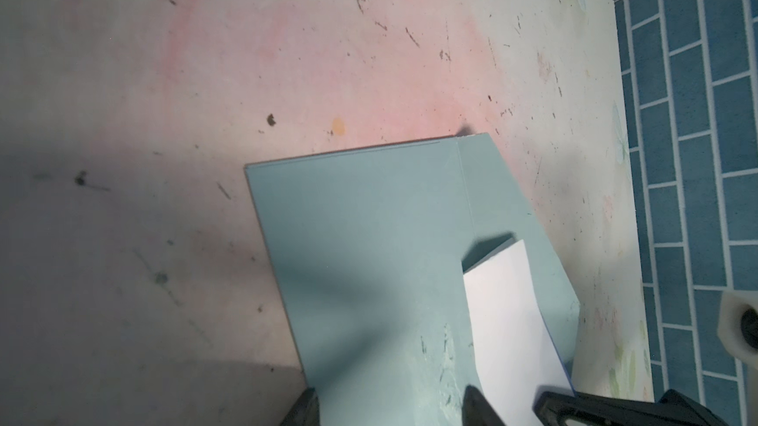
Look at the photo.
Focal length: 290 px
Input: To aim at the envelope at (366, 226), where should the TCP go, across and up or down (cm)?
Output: Jog 0.8 centimetres left and 3.6 centimetres up.
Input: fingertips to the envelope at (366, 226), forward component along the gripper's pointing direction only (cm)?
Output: The envelope at (366, 226) is 4.5 centimetres ahead.
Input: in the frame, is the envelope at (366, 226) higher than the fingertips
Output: Yes.
